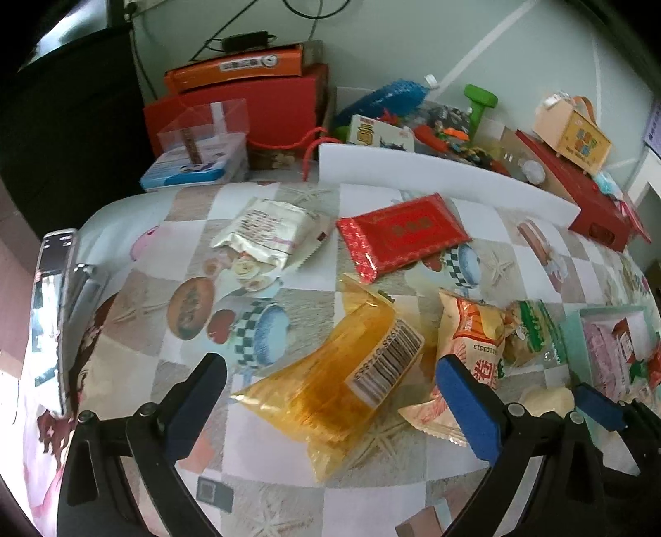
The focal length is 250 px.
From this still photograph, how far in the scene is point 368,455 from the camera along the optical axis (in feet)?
0.400

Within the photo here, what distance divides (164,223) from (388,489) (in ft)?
0.943

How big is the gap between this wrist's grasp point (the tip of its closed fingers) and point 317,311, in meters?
0.045

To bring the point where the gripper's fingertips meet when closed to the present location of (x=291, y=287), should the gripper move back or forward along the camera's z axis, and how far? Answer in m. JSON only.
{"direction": "forward", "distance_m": 0.051}

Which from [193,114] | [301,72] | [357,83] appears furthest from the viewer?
[357,83]

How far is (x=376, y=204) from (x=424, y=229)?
5.0cm

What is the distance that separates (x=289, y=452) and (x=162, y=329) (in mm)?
124

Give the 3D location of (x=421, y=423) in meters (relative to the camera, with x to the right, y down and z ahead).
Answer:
(0.048, 0.073, 0.113)

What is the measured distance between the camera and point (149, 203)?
0.237 metres

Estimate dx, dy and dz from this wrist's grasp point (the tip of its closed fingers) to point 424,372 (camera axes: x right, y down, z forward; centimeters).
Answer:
(6.2, 2.3, 2.0)

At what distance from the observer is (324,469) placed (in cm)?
10.5

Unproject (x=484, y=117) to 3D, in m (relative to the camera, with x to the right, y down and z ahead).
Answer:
(0.348, -0.374, 0.399)

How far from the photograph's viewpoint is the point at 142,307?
159 mm

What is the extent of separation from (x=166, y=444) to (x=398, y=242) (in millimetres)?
191

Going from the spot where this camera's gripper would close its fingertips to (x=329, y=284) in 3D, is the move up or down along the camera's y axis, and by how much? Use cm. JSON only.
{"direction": "up", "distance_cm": 3.4}

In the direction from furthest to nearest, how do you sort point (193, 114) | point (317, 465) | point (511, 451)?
point (193, 114) → point (317, 465) → point (511, 451)

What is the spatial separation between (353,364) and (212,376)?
0.061 m

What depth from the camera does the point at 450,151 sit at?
1.110 feet

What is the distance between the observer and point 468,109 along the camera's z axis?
36.9 centimetres

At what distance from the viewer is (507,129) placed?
0.398 meters

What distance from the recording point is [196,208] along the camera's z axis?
219 mm

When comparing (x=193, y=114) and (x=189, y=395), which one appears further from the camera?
(x=193, y=114)

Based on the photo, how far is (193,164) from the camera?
270mm

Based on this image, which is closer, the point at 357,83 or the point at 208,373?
the point at 208,373

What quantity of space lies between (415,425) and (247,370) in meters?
0.105

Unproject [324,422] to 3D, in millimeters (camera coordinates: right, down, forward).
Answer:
(-2, 62, 101)

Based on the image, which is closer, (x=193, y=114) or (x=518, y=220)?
(x=518, y=220)
